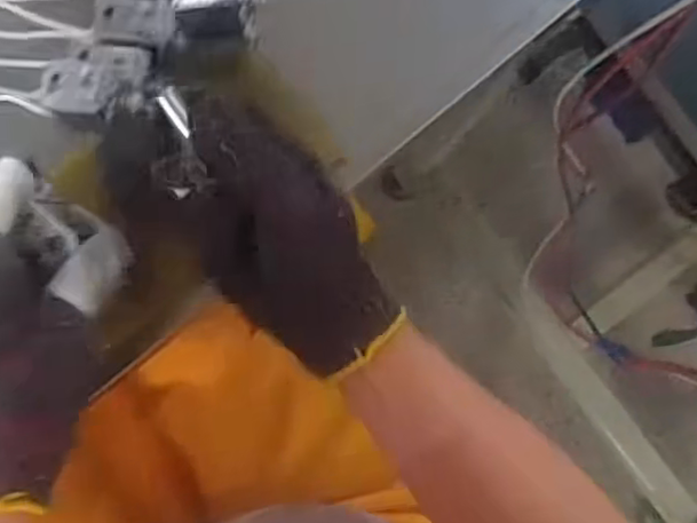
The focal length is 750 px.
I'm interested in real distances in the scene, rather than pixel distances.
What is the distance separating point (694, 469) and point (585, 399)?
1.045 feet

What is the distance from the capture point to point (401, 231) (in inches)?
52.24

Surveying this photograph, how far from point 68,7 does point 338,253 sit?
23.0 cm

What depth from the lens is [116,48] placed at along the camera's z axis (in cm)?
37.8

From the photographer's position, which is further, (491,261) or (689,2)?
(491,261)

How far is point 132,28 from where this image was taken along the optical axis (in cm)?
38.0

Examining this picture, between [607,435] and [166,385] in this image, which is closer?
[166,385]

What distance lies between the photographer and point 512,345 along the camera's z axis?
4.226ft

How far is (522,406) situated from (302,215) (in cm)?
107.9

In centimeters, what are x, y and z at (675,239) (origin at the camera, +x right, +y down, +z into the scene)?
(48.9, -2.9, 117.8)

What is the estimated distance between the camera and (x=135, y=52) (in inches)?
14.91

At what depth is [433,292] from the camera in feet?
4.419

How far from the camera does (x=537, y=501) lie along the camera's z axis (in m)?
0.345

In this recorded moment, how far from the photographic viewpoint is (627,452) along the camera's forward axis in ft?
3.870

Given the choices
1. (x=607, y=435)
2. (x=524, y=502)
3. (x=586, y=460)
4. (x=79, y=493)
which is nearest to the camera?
(x=524, y=502)

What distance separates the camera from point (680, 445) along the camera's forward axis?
4.557ft

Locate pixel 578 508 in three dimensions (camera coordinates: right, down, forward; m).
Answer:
(0.106, 0.116, 0.350)

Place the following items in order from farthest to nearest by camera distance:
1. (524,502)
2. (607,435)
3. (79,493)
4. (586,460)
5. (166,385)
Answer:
(586,460)
(607,435)
(166,385)
(79,493)
(524,502)

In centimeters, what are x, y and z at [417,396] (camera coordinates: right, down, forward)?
(3.3, 6.6, 36.4)

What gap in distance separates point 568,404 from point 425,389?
38.50 inches

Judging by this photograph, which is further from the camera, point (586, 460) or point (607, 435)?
point (586, 460)

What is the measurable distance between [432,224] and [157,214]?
0.951 meters

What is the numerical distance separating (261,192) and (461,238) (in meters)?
0.934
